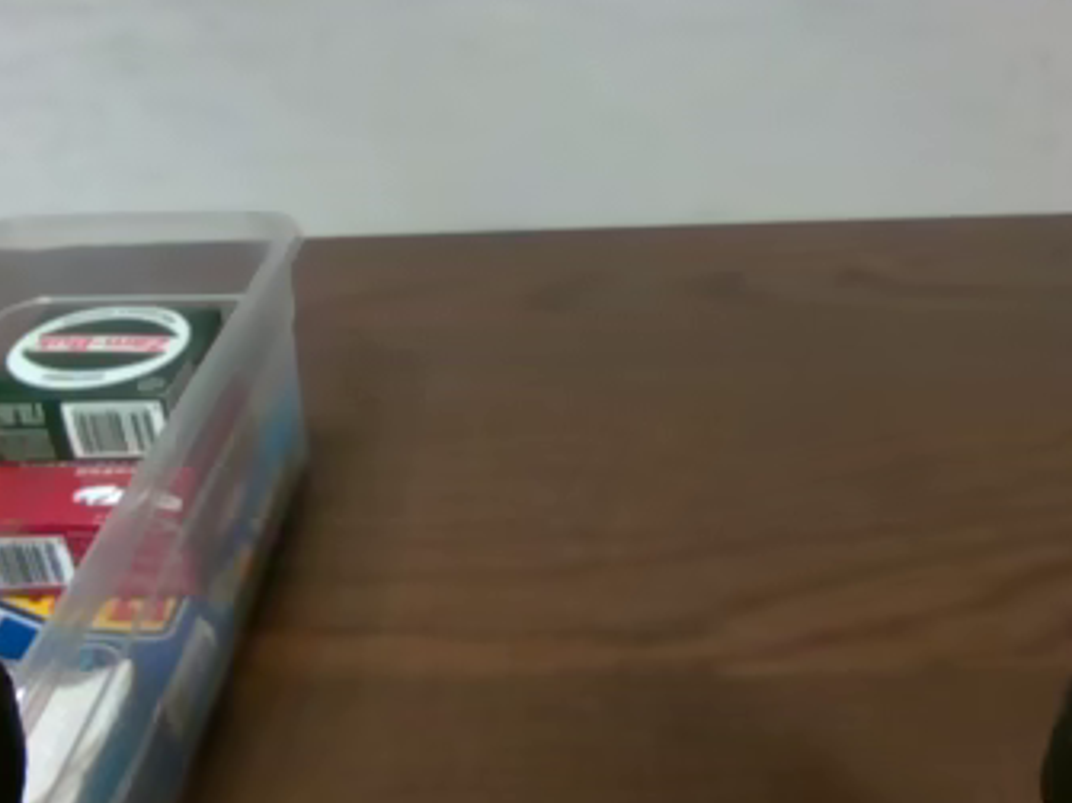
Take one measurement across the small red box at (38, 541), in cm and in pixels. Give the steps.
True size ≈ 3.8 cm
Endpoints: (38, 465), (38, 593)
Size in pixels = 593 − 465 = 128 px
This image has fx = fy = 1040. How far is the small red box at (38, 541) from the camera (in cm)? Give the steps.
Depth = focal length × true size ÷ size in pixels = 1040 × 3.8 ÷ 128 = 30.9 cm
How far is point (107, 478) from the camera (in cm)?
30.2
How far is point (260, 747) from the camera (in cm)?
30.2
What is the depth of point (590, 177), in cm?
58.5
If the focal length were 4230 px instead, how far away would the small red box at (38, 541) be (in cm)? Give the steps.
Depth = focal length × true size ÷ size in pixels = 4230 × 3.8 ÷ 128 = 125.6 cm
